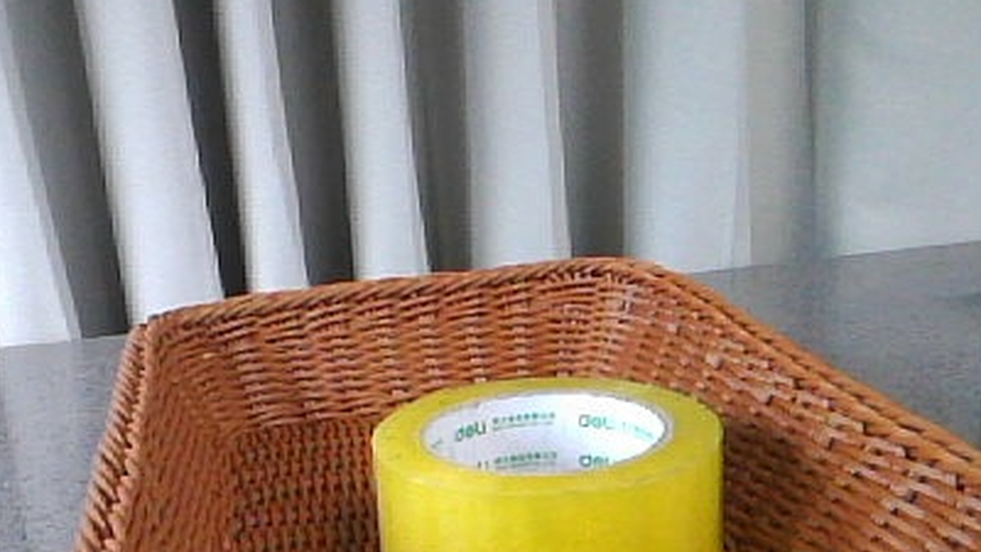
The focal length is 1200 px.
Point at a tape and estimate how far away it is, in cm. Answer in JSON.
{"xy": [548, 496], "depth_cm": 33.0}
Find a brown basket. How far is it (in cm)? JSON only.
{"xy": [886, 545], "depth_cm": 33.8}
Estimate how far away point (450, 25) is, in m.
0.737
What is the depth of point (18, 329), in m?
0.752
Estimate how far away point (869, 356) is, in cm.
61.5
